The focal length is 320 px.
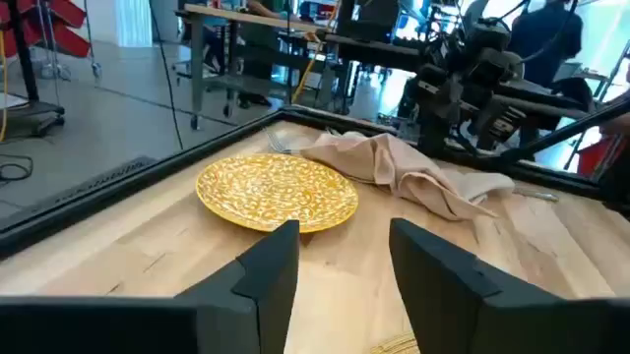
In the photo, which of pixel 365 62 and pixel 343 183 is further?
pixel 365 62

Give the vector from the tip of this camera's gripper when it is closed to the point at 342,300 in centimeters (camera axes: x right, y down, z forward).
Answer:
(1.3, 9.3, 18.6)

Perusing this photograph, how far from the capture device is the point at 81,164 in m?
1.99

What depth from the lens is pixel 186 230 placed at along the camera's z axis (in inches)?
13.74

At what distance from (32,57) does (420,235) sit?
184.24 inches

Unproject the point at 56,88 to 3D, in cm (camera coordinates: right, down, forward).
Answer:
(-263.5, -92.2, 318.3)

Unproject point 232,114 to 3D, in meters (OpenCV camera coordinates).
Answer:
(-0.880, -0.682, 3.307)

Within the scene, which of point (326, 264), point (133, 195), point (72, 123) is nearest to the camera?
point (326, 264)

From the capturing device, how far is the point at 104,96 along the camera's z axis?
127.38 inches

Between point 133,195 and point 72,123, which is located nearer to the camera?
point 133,195

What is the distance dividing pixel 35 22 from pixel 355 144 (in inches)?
166.32

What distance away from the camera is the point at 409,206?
19.11 inches

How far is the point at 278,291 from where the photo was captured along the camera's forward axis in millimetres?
72

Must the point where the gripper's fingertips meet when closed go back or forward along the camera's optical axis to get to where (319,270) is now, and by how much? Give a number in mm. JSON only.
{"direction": "forward", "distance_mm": 216}

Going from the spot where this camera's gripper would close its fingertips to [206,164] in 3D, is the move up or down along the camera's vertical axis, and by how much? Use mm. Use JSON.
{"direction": "up", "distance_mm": 43}

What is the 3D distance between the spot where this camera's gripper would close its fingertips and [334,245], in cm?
26.6

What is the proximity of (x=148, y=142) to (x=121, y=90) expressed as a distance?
4.752ft

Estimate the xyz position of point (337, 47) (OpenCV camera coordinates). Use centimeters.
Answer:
(6.5, -43.9, 105.2)

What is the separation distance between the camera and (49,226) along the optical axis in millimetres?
310

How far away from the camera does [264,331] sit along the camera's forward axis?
6.2 centimetres

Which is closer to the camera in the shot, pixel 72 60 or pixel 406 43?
pixel 406 43

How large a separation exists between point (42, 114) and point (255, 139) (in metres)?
2.57

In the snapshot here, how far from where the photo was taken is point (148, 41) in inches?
184.71

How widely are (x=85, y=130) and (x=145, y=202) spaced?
104.86 inches

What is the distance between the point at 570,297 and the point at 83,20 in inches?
187.61

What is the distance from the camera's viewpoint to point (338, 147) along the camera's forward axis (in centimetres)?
52.4

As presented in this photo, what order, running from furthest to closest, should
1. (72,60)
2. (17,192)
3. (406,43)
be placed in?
1. (72,60)
2. (17,192)
3. (406,43)
